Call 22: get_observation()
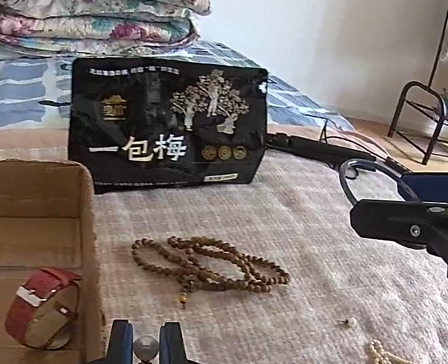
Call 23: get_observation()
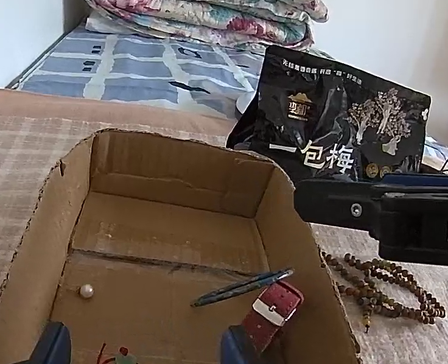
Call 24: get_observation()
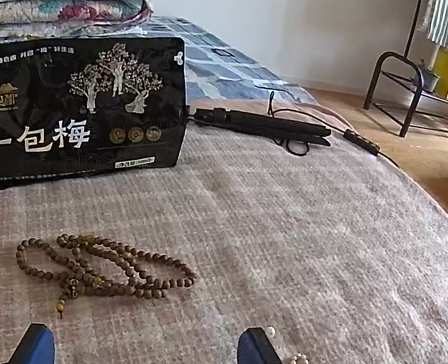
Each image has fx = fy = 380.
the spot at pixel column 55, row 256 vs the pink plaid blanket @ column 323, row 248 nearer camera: spot at pixel column 55, row 256
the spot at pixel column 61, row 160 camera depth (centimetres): 36.3
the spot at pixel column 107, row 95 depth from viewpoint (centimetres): 37.1
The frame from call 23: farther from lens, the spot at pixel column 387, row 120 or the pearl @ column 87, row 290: spot at pixel column 387, row 120
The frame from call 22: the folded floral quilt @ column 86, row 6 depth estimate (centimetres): 99.4
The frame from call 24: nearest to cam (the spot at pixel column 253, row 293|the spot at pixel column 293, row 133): spot at pixel column 253, row 293
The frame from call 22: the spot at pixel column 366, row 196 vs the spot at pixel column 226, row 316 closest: spot at pixel column 226, row 316
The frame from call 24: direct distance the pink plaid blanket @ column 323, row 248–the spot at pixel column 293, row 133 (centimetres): 24.8
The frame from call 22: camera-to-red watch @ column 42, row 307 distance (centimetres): 19.7
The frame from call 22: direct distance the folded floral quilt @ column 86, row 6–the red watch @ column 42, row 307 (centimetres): 104.6
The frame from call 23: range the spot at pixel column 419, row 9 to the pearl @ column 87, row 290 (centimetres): 201.3
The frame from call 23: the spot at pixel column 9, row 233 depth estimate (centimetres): 25.7
